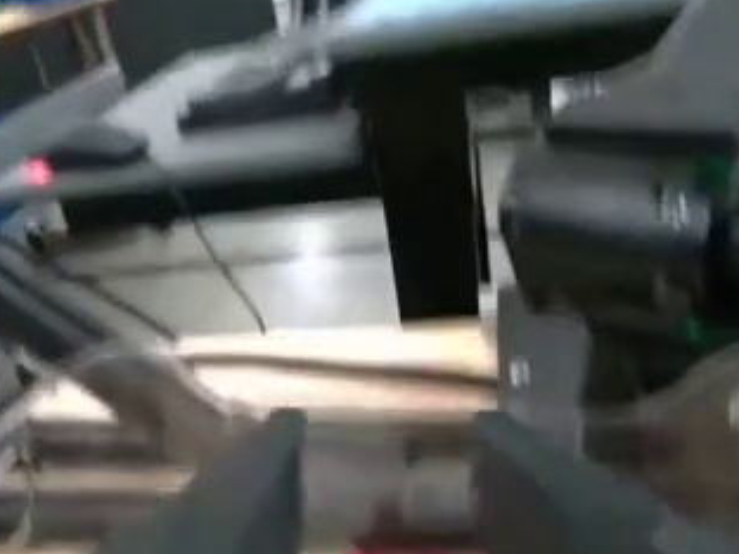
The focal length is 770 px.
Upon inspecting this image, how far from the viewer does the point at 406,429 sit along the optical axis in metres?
0.30

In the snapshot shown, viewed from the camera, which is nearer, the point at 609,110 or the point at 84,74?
the point at 609,110

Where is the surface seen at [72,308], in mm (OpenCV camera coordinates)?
(-101, 11, 255)

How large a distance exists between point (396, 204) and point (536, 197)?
32.3 cm

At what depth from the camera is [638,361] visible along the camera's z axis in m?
0.27

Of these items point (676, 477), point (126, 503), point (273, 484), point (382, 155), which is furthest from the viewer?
point (382, 155)

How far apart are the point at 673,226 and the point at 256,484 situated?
0.17 m

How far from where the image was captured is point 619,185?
0.23 m

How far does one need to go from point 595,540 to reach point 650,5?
1.695ft

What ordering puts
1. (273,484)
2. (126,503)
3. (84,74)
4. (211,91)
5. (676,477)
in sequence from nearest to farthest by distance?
1. (273,484)
2. (676,477)
3. (126,503)
4. (211,91)
5. (84,74)

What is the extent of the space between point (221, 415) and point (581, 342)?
0.15m

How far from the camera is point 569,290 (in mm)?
256

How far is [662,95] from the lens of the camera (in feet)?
0.76

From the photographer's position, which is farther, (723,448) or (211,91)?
(211,91)

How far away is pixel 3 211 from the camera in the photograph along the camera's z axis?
57.1cm

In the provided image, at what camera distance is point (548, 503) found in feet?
0.26

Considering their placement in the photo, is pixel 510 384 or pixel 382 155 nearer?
pixel 510 384

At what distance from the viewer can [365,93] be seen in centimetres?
53.5

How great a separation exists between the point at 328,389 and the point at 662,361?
139 millimetres

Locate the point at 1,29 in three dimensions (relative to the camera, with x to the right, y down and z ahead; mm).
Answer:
(-805, -539, 1641)

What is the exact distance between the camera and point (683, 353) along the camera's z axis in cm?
25.5

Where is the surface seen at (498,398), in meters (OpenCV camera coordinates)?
(0.052, 0.050, 0.316)

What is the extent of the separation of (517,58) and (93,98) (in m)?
1.86
